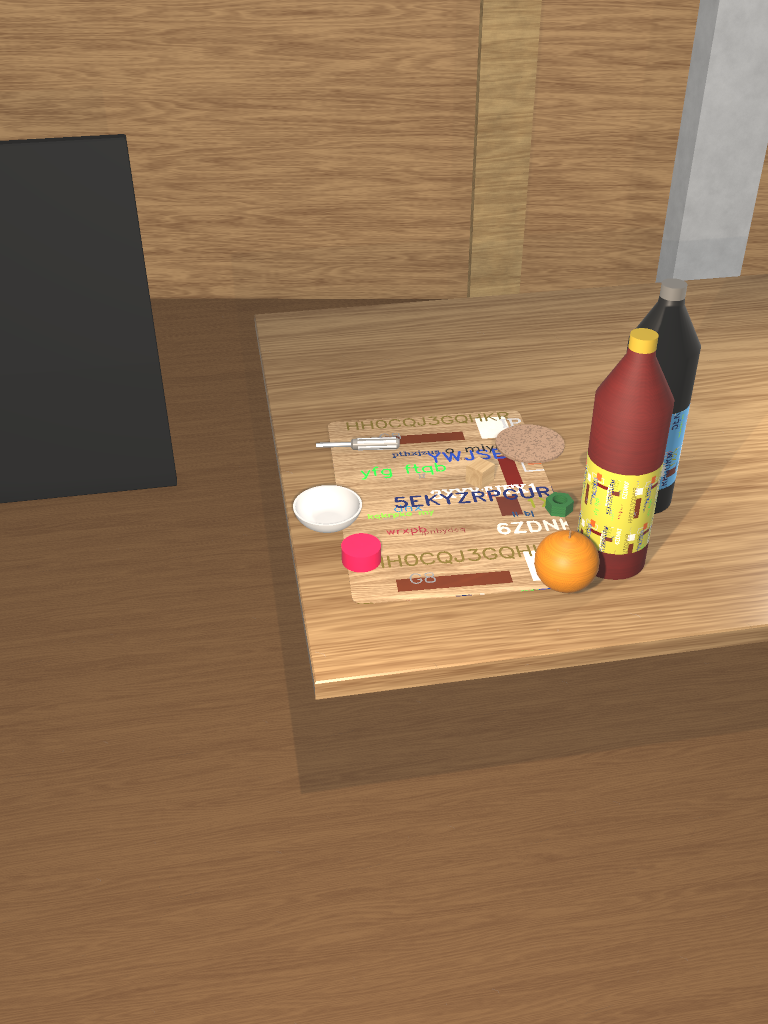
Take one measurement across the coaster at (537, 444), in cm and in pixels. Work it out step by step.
Real span ≈ 9.7 cm
Endpoints: (496, 439), (563, 448)
Span in pixels = √((563 - 496)² + (448 - 439)²) = 68 px
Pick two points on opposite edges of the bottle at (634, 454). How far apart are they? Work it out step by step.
Real span ≈ 8.5 cm
Endpoints: (588, 448), (663, 458)
Span in pixels = √((663 - 588)² + (458 - 448)²) = 76 px
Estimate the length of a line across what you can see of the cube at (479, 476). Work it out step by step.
Real span ≈ 4.1 cm
Endpoints: (478, 487), (481, 458)
Span in pixels = √((481 - 478)² + (487 - 458)²) = 29 px
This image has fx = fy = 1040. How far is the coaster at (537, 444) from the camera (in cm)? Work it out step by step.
Depth = focal length × real span / span in pixels = 1040 × 9.7 / 68 = 148.4 cm
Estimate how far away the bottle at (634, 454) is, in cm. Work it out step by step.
Depth = focal length × real span / span in pixels = 1040 × 8.5 / 76 = 116.3 cm
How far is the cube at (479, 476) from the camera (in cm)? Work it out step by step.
Depth = focal length × real span / span in pixels = 1040 × 4.1 / 29 = 147.0 cm
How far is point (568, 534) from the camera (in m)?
1.24
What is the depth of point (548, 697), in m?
2.36
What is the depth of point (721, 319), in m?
1.87
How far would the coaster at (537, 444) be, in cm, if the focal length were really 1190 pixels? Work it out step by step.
Depth = focal length × real span / span in pixels = 1190 × 9.7 / 68 = 169.8 cm
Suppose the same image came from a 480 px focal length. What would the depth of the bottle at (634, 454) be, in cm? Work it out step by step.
Depth = focal length × real span / span in pixels = 480 × 8.5 / 76 = 53.7 cm
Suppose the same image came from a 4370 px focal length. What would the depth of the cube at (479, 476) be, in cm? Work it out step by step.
Depth = focal length × real span / span in pixels = 4370 × 4.1 / 29 = 617.8 cm
